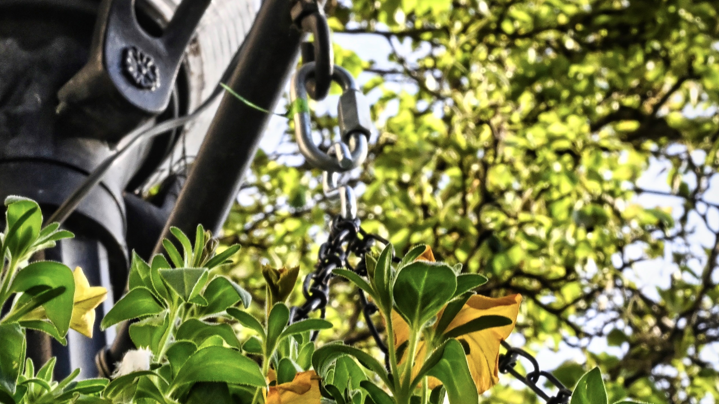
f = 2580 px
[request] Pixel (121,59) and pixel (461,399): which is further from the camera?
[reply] pixel (121,59)
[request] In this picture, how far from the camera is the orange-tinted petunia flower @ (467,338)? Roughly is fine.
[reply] 0.87m
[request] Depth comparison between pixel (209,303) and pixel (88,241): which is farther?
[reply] pixel (88,241)
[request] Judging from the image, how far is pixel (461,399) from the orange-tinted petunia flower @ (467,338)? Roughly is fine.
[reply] 0.02m
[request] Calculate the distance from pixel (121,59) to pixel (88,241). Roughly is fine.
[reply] 0.10m
